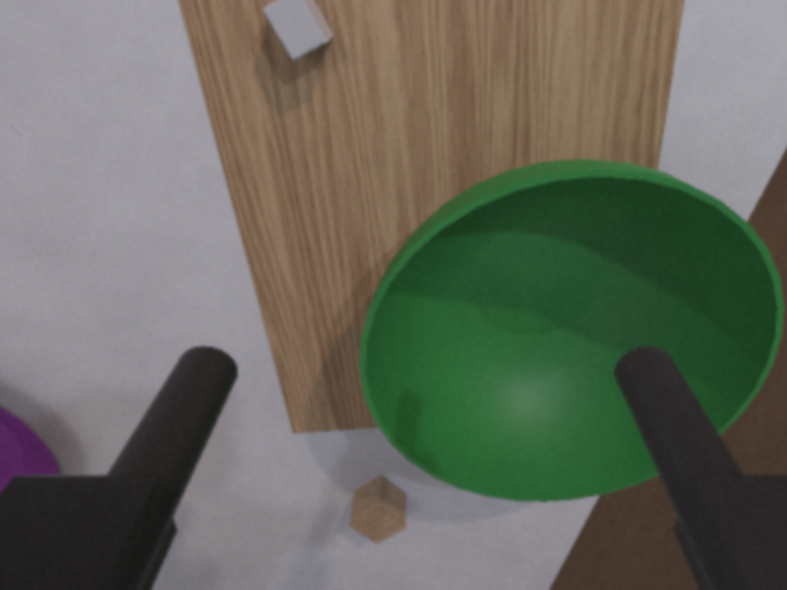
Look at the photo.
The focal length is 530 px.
The bowl at column 557, row 321 lies roughly 23.4 cm from the fingertips.
The planar move that aligns the end effector with the block at column 298, row 23 is 5.5 cm left and 5.6 cm up.
In this image, the depth of the block at column 298, row 23 is roughly 22.9 cm.
Before approaching the cube at column 378, row 510, the arm must first move 3.6 cm left and 26.8 cm down.
